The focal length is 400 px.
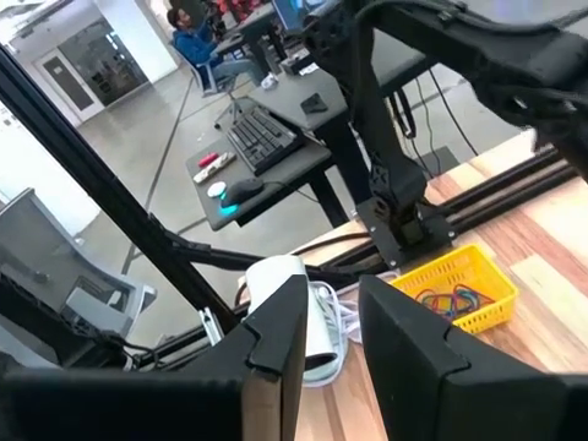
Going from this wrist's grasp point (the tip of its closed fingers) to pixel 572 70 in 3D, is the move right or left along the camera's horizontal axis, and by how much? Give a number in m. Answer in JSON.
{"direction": "right", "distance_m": 0.203}

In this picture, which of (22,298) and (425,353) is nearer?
(425,353)

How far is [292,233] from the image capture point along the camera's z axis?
7.727 feet

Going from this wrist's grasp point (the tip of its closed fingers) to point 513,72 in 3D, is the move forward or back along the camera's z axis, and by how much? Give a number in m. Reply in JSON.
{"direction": "forward", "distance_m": 0.206}

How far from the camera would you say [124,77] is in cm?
553.2

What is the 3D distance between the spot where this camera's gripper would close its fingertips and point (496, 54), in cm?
31.2

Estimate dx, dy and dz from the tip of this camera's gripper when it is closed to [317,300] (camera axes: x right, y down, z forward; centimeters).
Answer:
(2.3, 9.4, 45.3)

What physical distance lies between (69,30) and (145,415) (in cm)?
635.9

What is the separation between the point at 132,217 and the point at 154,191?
3462 mm

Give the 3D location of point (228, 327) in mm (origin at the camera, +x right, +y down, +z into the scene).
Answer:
(-114, 186, 692)

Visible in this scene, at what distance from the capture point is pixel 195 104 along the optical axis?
207.79 inches

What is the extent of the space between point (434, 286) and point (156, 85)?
19.745 feet

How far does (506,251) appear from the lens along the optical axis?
606 mm

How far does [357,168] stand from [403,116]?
2.359ft

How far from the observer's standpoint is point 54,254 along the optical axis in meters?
1.493

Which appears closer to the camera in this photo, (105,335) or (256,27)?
(105,335)

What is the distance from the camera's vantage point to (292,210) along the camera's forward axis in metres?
2.554

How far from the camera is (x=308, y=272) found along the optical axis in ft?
2.151

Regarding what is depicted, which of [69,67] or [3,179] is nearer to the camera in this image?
[3,179]

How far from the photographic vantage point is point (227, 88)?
3.666m

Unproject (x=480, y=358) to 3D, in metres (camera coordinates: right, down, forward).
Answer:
(0.029, 0.021, 0.062)

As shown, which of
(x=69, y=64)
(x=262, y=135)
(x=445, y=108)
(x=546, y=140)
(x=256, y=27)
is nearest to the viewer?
(x=546, y=140)

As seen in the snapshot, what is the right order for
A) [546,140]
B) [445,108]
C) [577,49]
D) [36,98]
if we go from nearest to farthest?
[577,49]
[546,140]
[36,98]
[445,108]

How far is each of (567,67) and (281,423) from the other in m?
0.354

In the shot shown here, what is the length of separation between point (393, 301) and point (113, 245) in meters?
3.703

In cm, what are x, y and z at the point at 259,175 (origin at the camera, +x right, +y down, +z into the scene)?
(-9.3, -11.9, 106.3)

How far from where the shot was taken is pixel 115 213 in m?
0.556
